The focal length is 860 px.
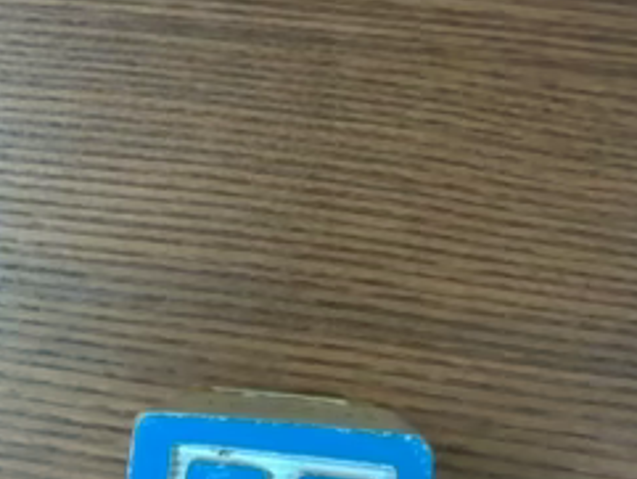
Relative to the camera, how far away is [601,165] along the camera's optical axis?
0.487 ft

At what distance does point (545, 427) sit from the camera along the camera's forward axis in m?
0.14

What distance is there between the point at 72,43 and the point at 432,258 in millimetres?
72

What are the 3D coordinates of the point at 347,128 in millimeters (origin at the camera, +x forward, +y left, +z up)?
(148, -5, 18)

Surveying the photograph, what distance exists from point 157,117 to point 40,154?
0.070 feet

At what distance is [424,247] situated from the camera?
0.480ft

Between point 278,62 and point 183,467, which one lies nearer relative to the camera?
point 183,467

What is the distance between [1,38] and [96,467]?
7.6 cm

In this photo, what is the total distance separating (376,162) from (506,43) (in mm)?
29

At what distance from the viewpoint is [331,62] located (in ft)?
0.49

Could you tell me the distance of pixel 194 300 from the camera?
0.474 ft

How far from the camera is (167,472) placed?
3.29 inches

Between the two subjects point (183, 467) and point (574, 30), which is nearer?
point (183, 467)

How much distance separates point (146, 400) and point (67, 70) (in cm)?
5.9

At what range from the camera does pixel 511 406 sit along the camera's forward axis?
5.66 inches

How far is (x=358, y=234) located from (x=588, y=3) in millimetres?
54

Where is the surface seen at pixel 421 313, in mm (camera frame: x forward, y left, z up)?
(145, -17, -13)

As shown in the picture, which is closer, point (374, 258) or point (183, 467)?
point (183, 467)

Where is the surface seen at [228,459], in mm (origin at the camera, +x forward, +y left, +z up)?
(84, 9, -22)

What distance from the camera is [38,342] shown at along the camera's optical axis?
143 mm

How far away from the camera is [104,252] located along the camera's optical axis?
0.14 meters
